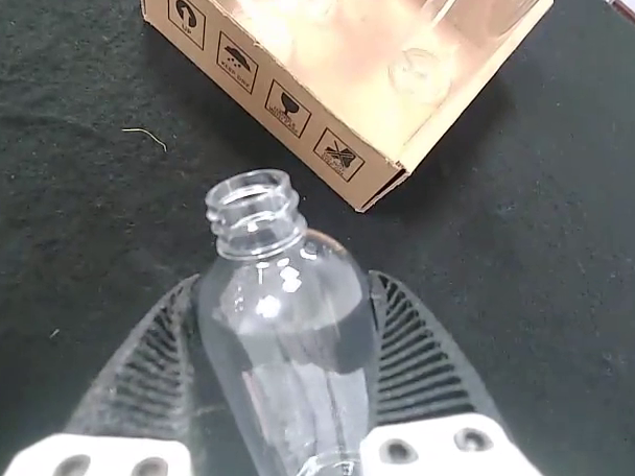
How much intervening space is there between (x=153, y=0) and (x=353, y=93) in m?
0.109

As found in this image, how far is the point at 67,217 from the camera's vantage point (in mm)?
203

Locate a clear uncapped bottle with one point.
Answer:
(287, 349)

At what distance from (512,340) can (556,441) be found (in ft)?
0.163

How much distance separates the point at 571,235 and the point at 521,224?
3.2cm

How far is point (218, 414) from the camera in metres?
0.180

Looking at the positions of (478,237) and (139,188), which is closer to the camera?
(139,188)

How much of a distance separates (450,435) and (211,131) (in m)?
0.190

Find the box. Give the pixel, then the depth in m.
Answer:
[298,99], 0.203 m

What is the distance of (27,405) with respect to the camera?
17.9 cm

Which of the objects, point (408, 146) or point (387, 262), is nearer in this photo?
point (408, 146)

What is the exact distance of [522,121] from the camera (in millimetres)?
289

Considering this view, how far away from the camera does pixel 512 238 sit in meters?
0.260

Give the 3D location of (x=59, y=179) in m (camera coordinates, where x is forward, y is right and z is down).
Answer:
(0.207, -0.113, -0.026)

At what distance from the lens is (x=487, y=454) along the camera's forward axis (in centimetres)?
7.6

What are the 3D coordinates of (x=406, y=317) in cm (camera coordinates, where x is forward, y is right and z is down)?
(11.0, 2.1, 1.8)

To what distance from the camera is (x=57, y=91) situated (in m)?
0.218

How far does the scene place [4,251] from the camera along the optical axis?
19.2 cm

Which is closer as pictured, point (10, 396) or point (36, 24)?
point (10, 396)
